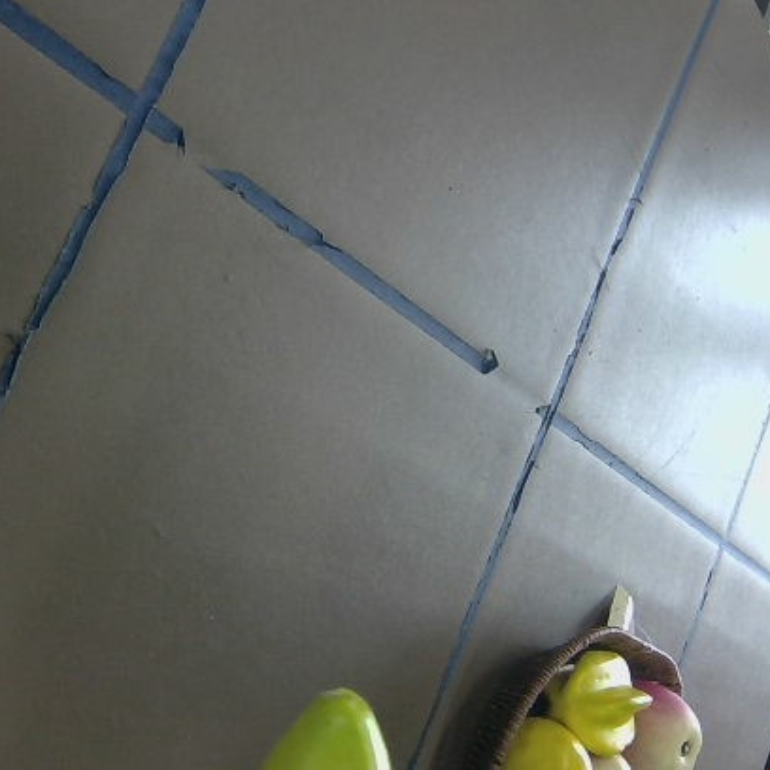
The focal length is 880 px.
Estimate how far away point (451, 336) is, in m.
0.538
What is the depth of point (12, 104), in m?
0.335
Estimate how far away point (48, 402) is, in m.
0.366
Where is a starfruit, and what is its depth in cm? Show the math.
Position in the image: (595, 703)
Opposite edges: (572, 672), (632, 732)
Apparent size = √((632 - 572)² + (732 - 672)²) = 85 px
True size ≈ 6.4 cm
Depth = focal length · true size / apparent size = 880 · 6.4 / 85 = 66.3 cm
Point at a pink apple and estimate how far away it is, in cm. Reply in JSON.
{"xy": [667, 721], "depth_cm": 69.2}
